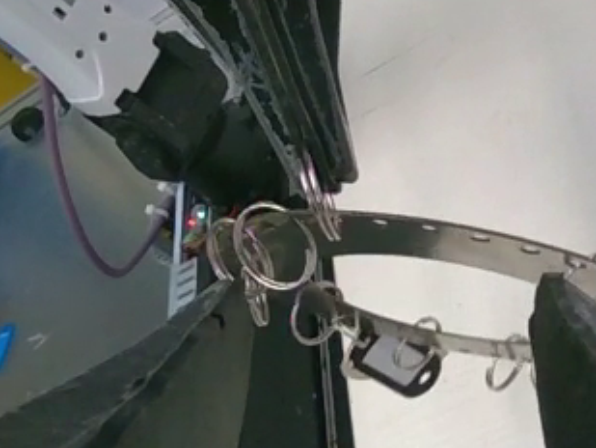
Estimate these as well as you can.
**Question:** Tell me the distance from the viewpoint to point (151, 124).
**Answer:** 59.5 cm

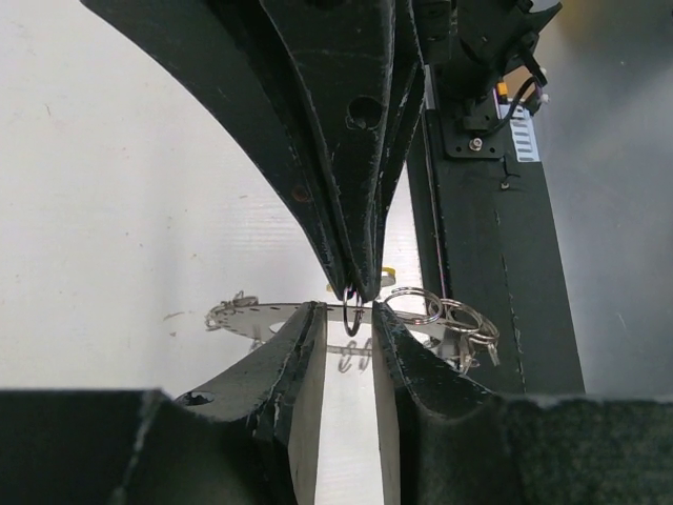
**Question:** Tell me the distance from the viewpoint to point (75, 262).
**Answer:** 40.6 cm

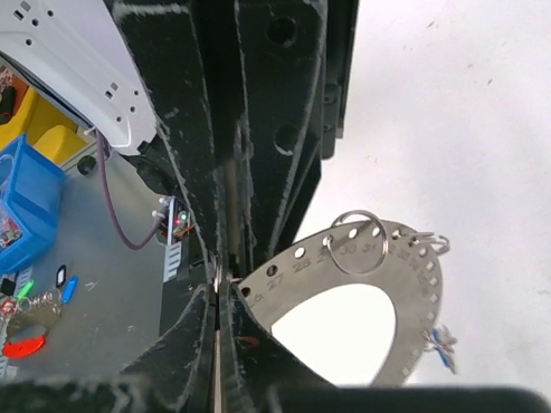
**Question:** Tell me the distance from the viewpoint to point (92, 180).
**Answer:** 87.6 cm

